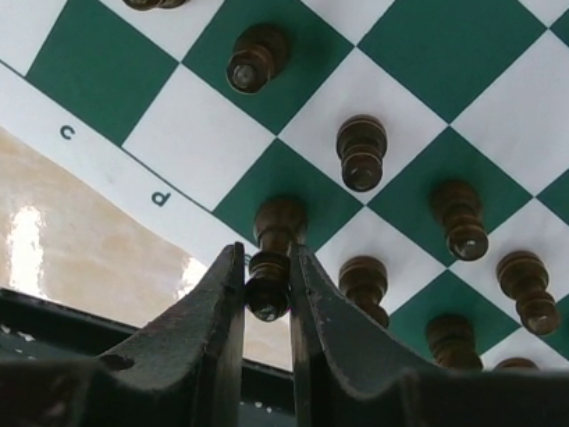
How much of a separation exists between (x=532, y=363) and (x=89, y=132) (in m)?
0.178

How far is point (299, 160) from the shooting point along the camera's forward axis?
17.4cm

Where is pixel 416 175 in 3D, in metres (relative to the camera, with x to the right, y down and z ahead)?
(0.042, -0.012, 0.172)

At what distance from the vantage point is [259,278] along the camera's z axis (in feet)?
0.481

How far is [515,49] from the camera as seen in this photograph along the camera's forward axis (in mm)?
149

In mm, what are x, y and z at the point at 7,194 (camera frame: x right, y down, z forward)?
(-100, -7, 196)

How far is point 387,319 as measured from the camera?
6.78 inches

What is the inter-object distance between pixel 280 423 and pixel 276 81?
0.148 m

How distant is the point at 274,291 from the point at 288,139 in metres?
0.051

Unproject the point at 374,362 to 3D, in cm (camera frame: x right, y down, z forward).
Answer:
(1.2, 2.0, 7.5)

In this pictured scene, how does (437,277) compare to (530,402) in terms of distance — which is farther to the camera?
(437,277)

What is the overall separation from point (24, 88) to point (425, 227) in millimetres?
138

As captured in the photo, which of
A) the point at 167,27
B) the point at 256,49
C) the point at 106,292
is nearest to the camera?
the point at 256,49

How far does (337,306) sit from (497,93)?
92 millimetres

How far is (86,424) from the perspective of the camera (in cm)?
3.3

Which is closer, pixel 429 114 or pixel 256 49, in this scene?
pixel 256 49

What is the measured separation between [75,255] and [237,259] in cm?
10.3

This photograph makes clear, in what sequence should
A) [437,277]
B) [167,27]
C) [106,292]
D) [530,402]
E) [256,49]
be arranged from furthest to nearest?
[106,292] → [437,277] → [167,27] → [256,49] → [530,402]

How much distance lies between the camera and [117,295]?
214 mm

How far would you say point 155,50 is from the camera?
16.2cm

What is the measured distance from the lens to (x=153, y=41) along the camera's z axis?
0.160 m

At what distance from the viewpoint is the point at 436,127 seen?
6.41 inches

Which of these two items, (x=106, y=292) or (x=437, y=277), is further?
(x=106, y=292)
